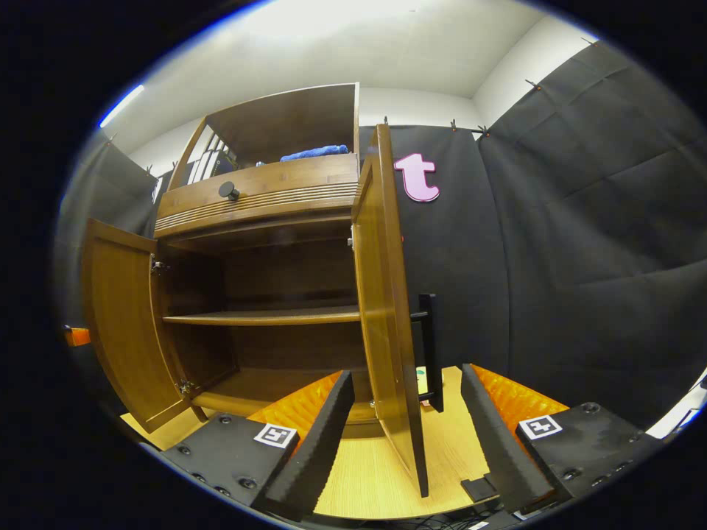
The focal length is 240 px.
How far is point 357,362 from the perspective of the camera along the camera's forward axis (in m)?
0.744

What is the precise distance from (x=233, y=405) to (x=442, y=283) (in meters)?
0.975

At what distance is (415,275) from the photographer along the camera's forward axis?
1.001 m

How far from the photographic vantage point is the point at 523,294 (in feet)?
2.655

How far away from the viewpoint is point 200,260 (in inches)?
29.19

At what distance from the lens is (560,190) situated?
59.4 cm

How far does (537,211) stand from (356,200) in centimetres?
82.4

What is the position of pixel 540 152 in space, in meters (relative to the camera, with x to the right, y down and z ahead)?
(0.757, -0.564, 0.653)

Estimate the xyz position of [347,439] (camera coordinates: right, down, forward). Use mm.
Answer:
(-44, 514, 461)

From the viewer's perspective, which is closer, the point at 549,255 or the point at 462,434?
the point at 462,434

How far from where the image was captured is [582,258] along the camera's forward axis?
20.57 inches

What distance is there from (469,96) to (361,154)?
2.166 metres

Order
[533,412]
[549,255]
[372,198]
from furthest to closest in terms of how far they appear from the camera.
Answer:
[549,255] > [372,198] > [533,412]

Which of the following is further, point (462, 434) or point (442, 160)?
point (442, 160)

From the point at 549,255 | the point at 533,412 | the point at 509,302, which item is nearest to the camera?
the point at 533,412

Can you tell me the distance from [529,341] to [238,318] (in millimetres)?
1057

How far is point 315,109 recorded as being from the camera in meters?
0.670

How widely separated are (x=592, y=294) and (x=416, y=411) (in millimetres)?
792

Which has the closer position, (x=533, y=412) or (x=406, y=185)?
(x=533, y=412)

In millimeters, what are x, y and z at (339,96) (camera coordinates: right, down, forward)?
(-84, -646, 611)

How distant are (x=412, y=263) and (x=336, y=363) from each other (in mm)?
568

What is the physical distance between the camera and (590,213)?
1.552ft

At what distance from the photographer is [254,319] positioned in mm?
486
